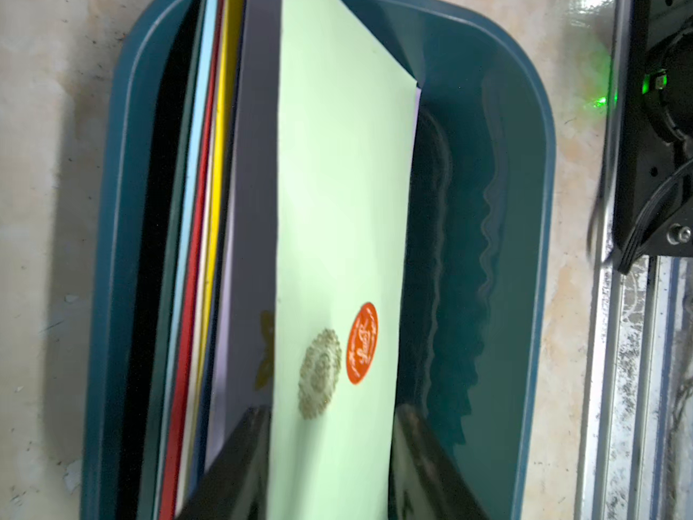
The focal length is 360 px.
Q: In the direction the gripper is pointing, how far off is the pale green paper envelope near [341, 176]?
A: For the fingertips to be even with the pale green paper envelope near [341, 176], the arm must advance 0.034m.
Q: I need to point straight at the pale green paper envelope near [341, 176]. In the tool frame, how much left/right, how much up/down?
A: The alignment correction needed for the pale green paper envelope near [341, 176] in the gripper's own frame is 0.001m to the right and 0.053m up.
